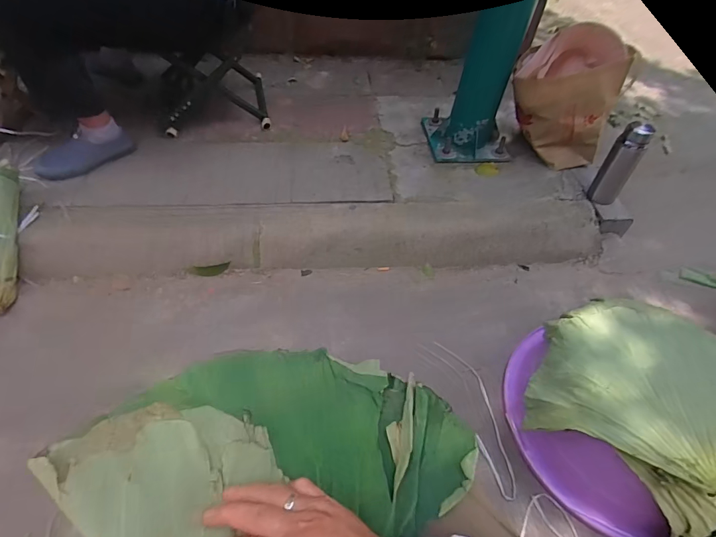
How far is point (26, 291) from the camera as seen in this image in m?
0.99

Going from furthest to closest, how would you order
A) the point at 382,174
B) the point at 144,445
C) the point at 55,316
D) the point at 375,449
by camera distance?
the point at 382,174
the point at 55,316
the point at 375,449
the point at 144,445

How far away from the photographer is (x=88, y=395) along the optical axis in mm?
928

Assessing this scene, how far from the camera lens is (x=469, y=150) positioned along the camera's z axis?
134.8 cm

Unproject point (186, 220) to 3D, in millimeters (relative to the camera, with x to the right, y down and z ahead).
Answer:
(-470, -132, 1134)

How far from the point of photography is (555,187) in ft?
4.17

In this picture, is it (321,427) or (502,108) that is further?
(502,108)

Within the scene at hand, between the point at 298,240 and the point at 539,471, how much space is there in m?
0.77

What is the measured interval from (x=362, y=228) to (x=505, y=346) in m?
0.48

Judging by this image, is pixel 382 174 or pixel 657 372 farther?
pixel 382 174

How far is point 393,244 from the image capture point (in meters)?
1.16

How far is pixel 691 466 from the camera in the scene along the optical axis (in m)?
0.61

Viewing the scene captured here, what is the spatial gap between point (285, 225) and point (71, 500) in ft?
2.81

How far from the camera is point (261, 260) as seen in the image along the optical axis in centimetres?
112.1

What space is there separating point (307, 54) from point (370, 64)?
275mm

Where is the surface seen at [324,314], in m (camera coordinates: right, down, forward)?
(-0.084, 0.115, 1.032)

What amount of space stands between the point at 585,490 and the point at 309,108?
1387 millimetres

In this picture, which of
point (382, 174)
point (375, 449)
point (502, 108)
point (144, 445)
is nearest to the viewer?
point (144, 445)

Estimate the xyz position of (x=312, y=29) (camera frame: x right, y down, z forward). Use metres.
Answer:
(-0.188, -0.989, 1.710)

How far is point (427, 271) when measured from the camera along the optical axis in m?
1.17

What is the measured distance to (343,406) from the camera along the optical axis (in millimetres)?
449

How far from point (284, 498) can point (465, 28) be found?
177.4 centimetres

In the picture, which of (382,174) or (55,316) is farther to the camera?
(382,174)
